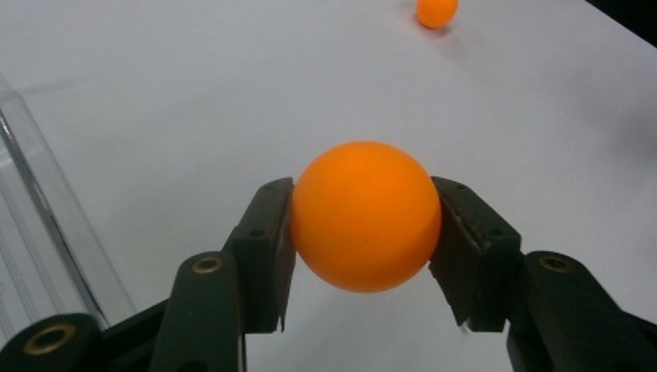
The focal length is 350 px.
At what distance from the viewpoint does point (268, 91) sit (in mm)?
267

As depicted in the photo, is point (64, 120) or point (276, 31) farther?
point (276, 31)

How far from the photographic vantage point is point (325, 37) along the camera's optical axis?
31.0 cm

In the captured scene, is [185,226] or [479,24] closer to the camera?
[185,226]

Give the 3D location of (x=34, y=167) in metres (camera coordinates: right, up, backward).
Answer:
(-0.174, 0.011, -0.202)

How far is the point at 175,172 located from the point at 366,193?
183 mm

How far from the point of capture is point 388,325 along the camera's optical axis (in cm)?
20.3

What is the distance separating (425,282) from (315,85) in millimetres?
171

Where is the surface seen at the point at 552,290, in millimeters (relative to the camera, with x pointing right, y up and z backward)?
(35, -16, -54)

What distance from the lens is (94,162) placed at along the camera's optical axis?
211 millimetres

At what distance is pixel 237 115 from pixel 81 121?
0.099 metres

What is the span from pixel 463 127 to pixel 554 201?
9.2 cm

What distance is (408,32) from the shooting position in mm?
339

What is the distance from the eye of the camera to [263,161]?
23.7 cm

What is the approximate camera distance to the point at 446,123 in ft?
0.956

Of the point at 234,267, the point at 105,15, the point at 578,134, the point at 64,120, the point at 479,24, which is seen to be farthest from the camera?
the point at 479,24

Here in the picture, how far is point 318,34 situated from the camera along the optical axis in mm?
310

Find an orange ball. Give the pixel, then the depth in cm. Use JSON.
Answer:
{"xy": [365, 213], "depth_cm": 6.9}
